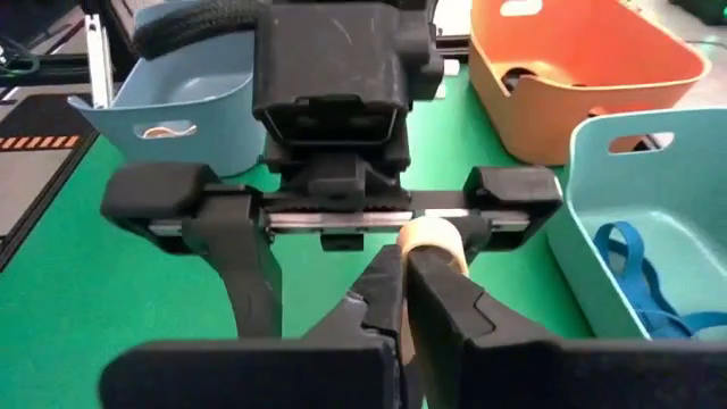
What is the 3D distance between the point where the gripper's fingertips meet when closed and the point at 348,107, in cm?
5.4

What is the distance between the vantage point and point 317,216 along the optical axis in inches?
6.68

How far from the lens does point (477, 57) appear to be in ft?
1.646

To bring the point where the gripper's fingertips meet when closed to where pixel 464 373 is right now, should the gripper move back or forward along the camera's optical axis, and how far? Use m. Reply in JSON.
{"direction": "back", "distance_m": 0.052}

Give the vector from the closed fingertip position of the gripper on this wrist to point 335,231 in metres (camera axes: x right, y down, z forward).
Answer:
(-0.023, -0.005, 0.066)

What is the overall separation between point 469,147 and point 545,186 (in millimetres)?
338

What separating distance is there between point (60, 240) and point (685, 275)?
0.632 metres

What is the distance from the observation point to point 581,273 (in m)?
0.306

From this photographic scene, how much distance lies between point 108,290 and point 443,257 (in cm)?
37.8

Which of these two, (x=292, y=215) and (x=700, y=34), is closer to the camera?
(x=292, y=215)

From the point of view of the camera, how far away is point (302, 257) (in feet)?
1.226

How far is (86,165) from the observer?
478 mm

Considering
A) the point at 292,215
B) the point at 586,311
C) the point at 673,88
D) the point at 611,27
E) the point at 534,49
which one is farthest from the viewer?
the point at 534,49

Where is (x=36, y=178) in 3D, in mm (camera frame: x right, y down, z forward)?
(-1431, -101, 1603)

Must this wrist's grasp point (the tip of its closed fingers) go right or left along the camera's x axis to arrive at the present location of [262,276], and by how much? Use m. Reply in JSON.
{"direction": "left", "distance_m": 0.051}

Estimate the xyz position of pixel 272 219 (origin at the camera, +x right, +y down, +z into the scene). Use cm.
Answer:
(-4.1, 0.8, 16.6)

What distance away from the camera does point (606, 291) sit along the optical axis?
0.270m

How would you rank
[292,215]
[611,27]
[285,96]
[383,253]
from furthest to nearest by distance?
1. [611,27]
2. [292,215]
3. [285,96]
4. [383,253]

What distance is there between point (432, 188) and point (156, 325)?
0.313 metres

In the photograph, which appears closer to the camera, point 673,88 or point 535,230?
point 535,230

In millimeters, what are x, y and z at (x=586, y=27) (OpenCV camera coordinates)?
(324, -252, 528)

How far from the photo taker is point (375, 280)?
3.11 inches

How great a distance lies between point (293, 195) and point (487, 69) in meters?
0.396

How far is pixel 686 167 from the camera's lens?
13.70 inches

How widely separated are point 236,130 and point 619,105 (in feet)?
1.292

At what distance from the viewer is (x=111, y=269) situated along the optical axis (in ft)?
1.216

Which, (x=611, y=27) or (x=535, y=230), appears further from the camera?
(x=611, y=27)
